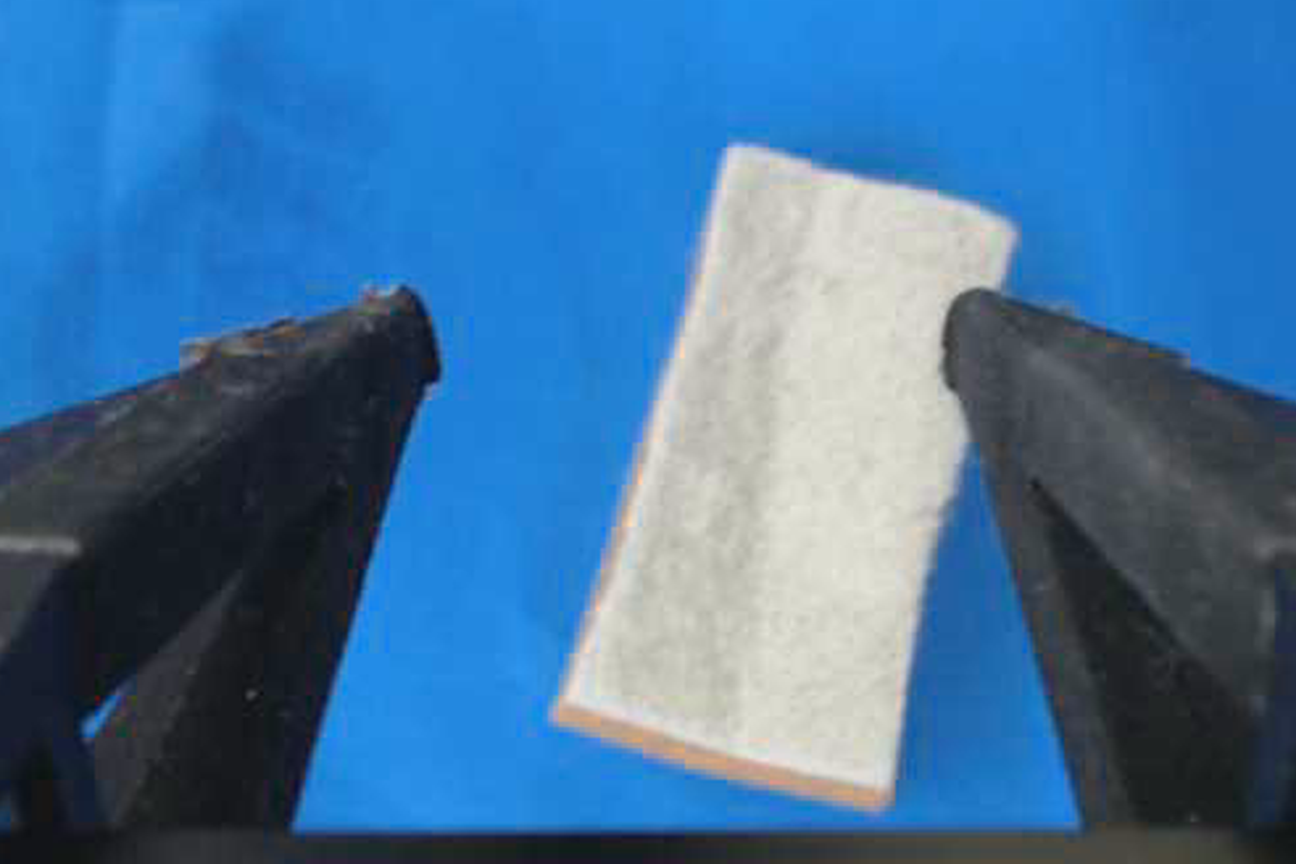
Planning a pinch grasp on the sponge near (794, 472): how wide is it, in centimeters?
approx. 5.5 cm
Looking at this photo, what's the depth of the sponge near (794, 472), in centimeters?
approx. 30.1 cm
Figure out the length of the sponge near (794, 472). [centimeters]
approx. 11.1 cm
